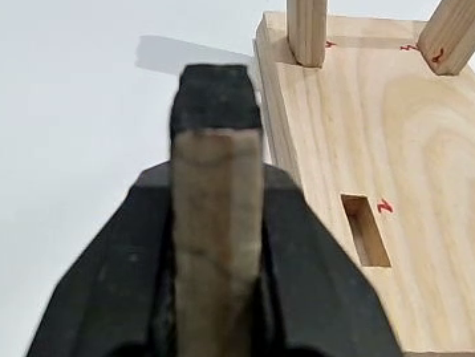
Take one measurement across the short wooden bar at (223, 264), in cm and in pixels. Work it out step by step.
Physical size ≈ 1.3 cm
Endpoints: (174, 264), (259, 264)
Apparent size = 259 - 174 = 85 px
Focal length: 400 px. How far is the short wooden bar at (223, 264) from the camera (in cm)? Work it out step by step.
Depth = focal length · physical size / apparent size = 400 · 1.3 / 85 = 6.1 cm
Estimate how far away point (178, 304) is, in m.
0.063
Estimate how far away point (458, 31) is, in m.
0.256
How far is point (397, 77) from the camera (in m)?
0.265
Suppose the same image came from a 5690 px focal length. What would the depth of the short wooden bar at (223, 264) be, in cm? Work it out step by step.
Depth = focal length · physical size / apparent size = 5690 · 1.3 / 85 = 87.0 cm
